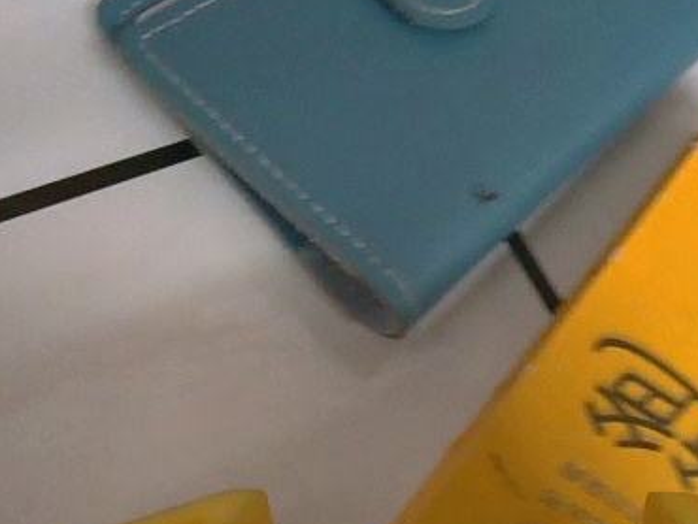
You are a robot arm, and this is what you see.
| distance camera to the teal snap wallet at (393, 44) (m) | 0.13 |
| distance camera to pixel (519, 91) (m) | 0.13 |
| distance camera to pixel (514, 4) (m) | 0.14 |
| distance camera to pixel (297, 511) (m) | 0.12 |
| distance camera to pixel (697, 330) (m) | 0.12 |
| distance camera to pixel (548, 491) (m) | 0.11 |
